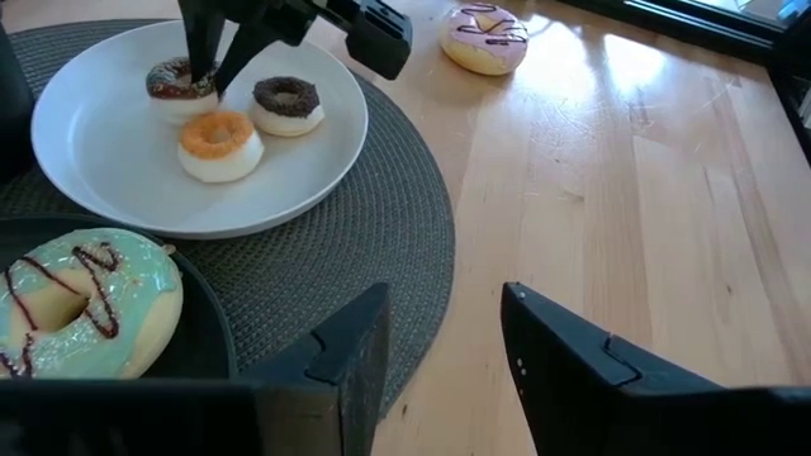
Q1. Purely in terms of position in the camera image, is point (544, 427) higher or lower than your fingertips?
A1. lower

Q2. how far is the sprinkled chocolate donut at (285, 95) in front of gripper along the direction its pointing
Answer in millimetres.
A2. 200 mm

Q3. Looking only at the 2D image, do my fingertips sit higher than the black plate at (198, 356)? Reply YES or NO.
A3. YES

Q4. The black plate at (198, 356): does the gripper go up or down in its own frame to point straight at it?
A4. down

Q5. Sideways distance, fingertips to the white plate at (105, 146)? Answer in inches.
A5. left 7.9 in

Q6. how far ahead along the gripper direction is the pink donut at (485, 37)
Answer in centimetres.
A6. 31.3 cm

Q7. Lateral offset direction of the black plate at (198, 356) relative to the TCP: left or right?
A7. left

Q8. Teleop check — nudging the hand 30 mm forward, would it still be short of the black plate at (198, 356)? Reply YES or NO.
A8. YES

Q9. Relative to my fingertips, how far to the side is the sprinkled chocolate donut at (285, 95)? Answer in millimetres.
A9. left 96 mm

